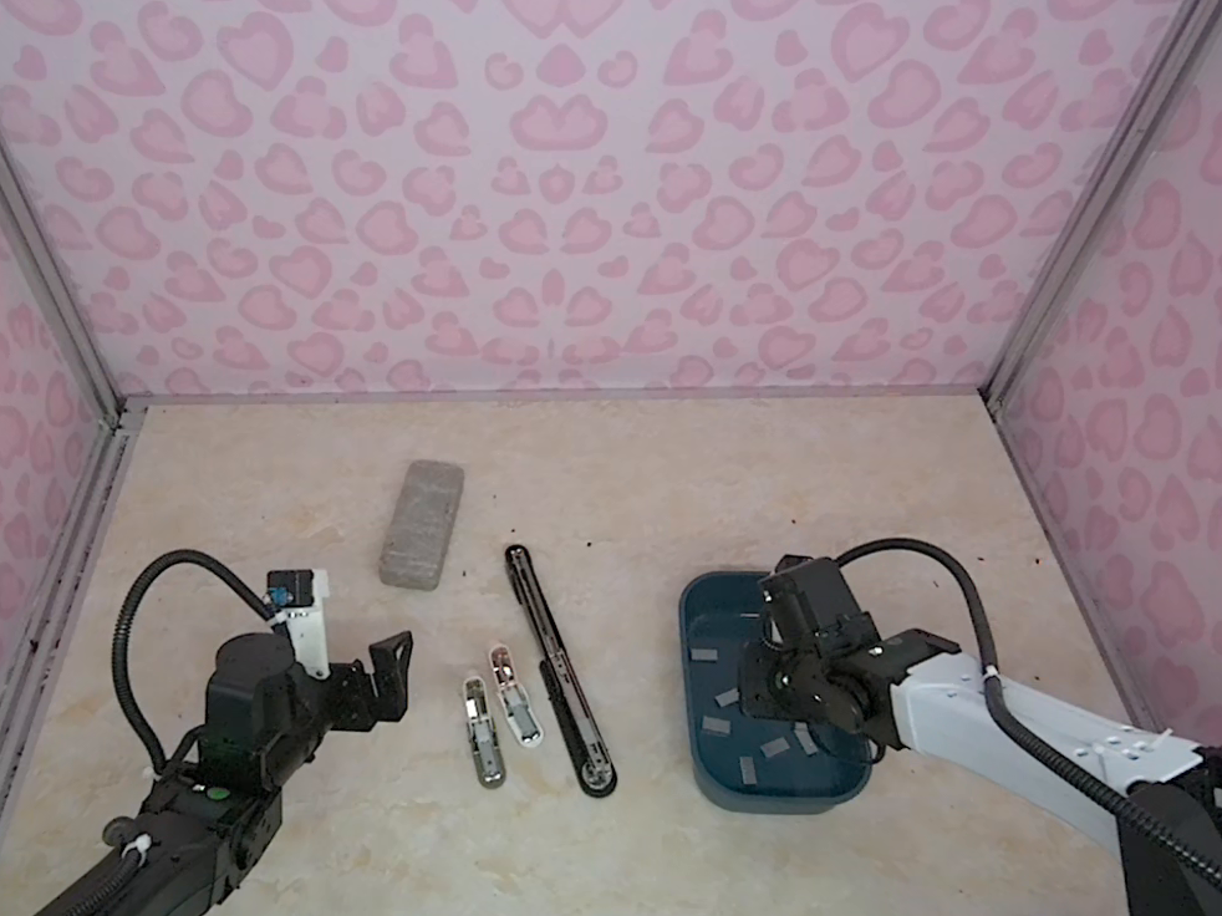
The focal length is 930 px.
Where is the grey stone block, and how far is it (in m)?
(416, 543), 1.050 m
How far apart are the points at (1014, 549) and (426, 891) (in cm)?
75.8
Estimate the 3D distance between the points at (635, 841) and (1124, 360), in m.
0.757
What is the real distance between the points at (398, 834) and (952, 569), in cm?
54.2
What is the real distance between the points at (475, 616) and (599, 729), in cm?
18.8
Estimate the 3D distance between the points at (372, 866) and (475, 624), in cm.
27.2
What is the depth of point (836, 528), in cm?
110.4
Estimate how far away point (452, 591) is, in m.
1.045
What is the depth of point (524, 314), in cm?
117.1
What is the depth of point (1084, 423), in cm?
111.0
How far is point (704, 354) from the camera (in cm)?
122.9
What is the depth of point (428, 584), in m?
1.034
